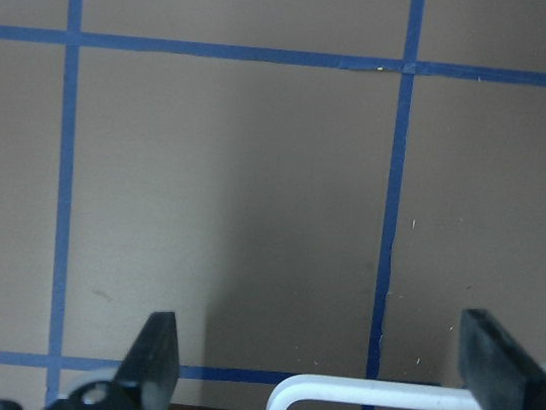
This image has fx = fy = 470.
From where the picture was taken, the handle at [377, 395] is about 8 in away.
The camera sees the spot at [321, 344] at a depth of 14 in.
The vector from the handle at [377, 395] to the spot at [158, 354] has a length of 5 in.
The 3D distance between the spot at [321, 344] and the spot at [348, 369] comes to 1 in.
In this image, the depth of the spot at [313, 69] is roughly 13 in.
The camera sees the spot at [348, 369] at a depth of 14 in.
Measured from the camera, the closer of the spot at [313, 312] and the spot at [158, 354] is the spot at [158, 354].
